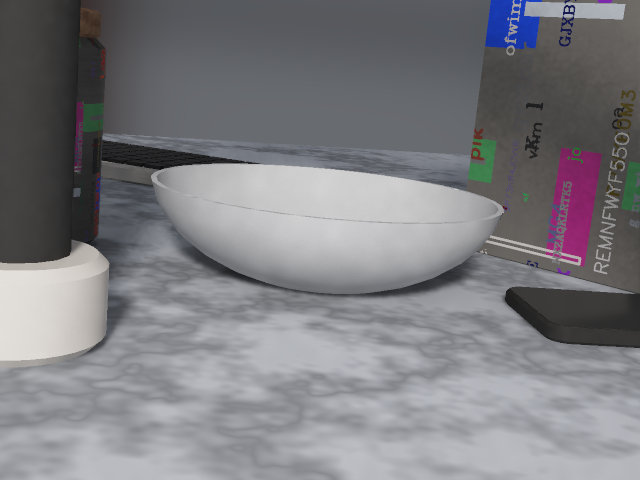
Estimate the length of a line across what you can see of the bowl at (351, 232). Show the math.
Real span ≈ 15.9 cm
Edges: (166, 217), (483, 243)
Span in the image = sqrt((483 - 166)^2 + (243 - 217)^2) = 318 px
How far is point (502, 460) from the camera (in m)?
0.271
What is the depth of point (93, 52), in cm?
46.4
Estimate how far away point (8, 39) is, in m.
0.295
